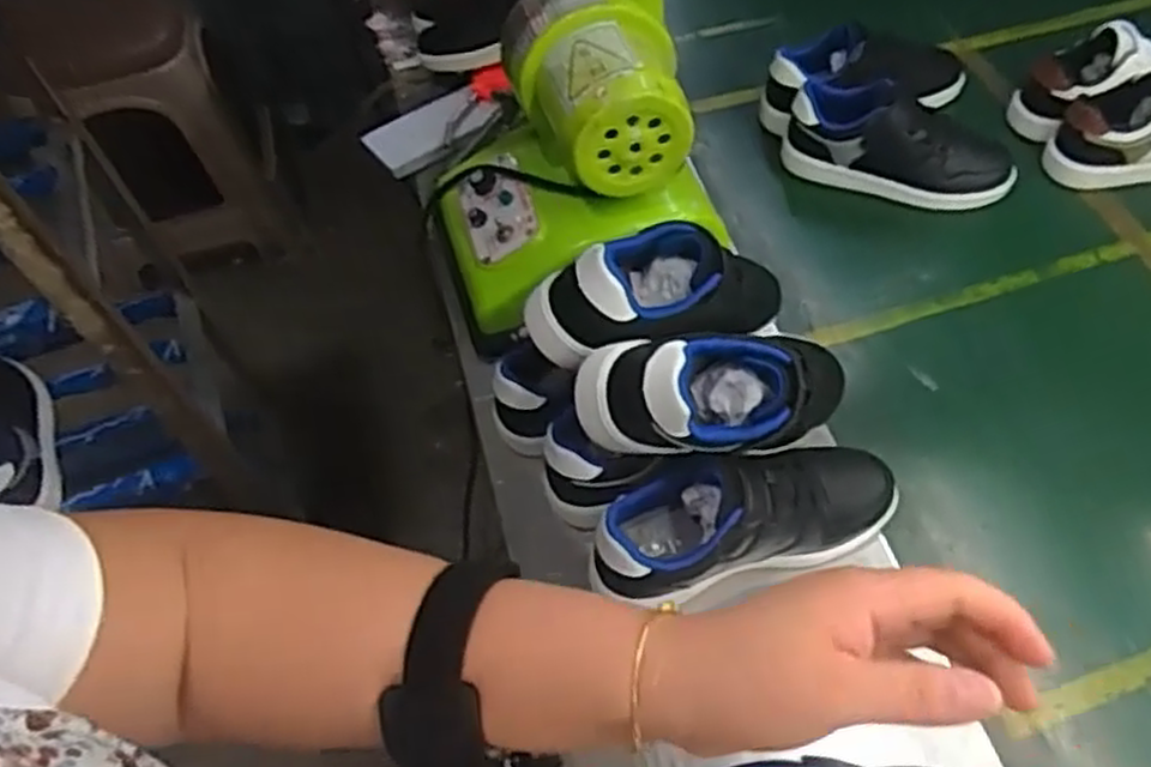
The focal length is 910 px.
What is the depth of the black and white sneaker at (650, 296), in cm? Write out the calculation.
Opposite edges: (520, 332), (779, 283)
Real size across the view ≈ 19.1 cm
Size in the image = √((779 - 520)² + (332 - 283)²) = 264 px
Depth = focal length · real size / size in the image = 910 · 19.1 / 264 = 65.8 cm
